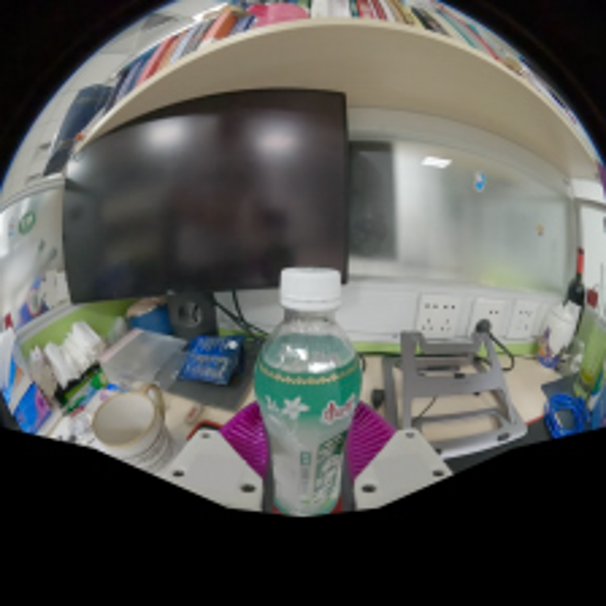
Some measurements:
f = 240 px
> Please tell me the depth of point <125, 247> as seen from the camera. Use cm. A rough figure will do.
30 centimeters
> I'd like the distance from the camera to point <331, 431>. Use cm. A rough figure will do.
10 centimeters
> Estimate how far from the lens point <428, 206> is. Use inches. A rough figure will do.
14 inches
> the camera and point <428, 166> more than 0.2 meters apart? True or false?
true
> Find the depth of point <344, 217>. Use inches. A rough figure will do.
13 inches
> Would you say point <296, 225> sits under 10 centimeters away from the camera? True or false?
false
